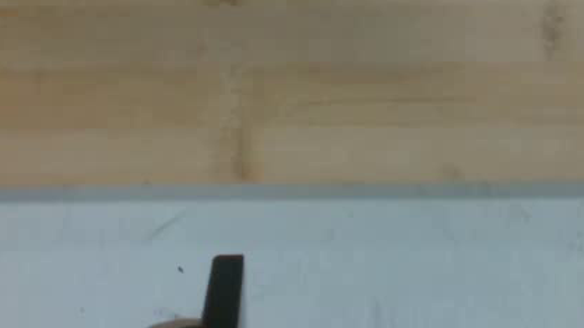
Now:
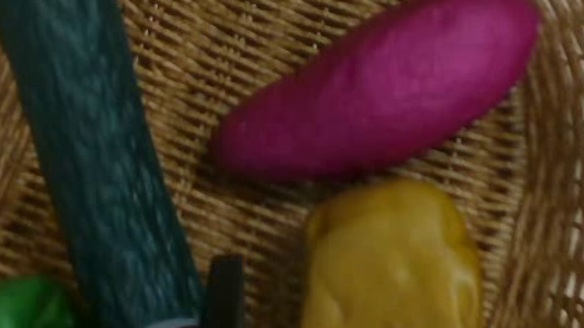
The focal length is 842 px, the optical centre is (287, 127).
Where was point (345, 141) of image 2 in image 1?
out of view
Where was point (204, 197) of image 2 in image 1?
out of view
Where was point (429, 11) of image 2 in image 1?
out of view
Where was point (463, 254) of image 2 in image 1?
out of view
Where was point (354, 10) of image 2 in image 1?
out of view
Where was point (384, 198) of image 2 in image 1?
out of view
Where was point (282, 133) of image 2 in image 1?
out of view
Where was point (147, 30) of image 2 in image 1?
out of view
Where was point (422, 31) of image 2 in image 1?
out of view
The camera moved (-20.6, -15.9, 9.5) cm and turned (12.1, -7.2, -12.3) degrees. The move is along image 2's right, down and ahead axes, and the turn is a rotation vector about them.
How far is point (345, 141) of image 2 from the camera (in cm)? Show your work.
Same point in image 1: out of view, so can't triangulate
Depth by eye ≈ 26.8 cm
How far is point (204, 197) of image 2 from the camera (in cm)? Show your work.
Same point in image 1: out of view, so can't triangulate
Depth by eye ≈ 30.8 cm
